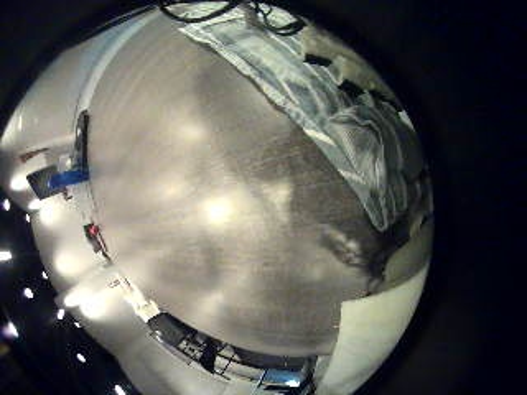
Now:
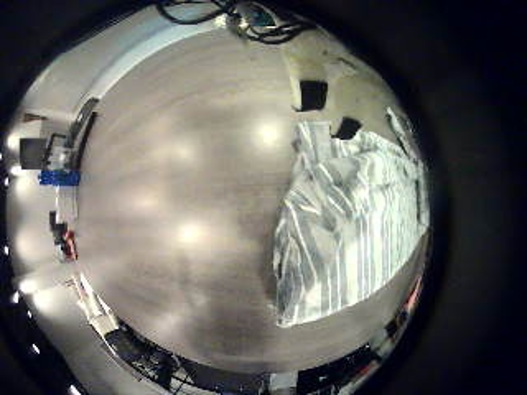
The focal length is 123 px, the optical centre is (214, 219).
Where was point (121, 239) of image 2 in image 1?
[117, 195]
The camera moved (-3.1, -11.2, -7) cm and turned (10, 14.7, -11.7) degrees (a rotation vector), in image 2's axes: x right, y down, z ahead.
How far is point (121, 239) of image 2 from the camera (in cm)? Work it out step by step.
In image 1: (117, 195)
Lens distortion: too large to triangulate
Depth ≈ 24.0 cm
